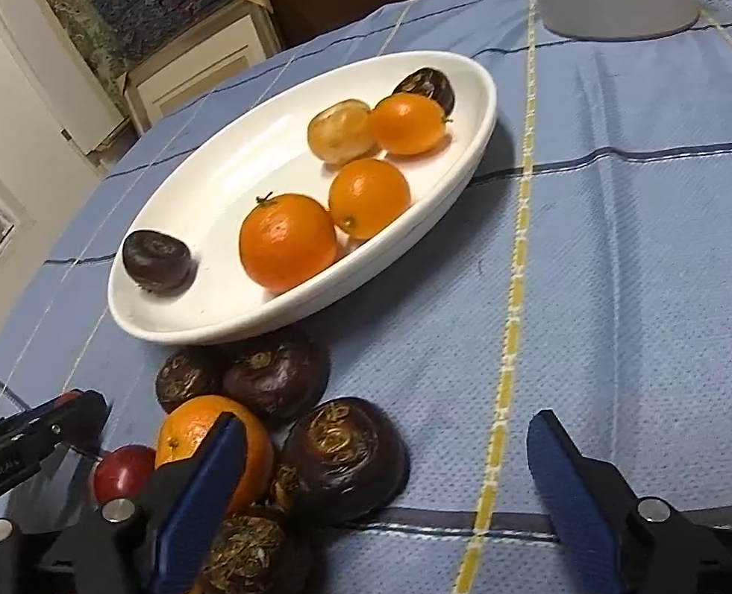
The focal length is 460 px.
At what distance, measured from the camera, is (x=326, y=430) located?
0.477 feet

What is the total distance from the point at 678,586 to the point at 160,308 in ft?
0.87

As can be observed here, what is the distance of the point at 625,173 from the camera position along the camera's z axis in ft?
0.59

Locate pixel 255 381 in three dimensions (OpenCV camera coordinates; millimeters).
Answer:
(-43, 33, 173)

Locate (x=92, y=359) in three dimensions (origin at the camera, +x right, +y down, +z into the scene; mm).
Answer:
(-202, 46, 294)

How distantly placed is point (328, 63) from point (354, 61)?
46 millimetres

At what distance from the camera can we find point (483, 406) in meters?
0.15

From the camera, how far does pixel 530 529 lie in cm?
11.4

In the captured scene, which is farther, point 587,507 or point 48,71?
point 48,71

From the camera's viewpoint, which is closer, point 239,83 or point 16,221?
point 239,83

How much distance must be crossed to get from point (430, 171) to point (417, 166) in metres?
0.01

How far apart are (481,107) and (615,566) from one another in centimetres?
20.4

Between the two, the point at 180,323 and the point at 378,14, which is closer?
the point at 180,323

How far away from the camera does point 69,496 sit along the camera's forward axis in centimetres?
21.3

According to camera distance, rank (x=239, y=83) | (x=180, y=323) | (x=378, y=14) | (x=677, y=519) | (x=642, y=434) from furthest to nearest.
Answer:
(x=239, y=83)
(x=378, y=14)
(x=180, y=323)
(x=642, y=434)
(x=677, y=519)

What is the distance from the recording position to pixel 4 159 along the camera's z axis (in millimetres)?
1033

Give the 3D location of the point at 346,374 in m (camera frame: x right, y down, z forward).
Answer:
(-0.008, 0.031, 0.181)

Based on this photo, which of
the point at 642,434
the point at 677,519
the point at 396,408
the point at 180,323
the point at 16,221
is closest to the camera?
the point at 677,519

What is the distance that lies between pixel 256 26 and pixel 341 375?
47.10 inches

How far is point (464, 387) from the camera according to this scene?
15.5cm

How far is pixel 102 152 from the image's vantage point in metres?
1.33

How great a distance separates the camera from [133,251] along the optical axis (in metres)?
0.25

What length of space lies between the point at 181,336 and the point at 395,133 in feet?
0.48
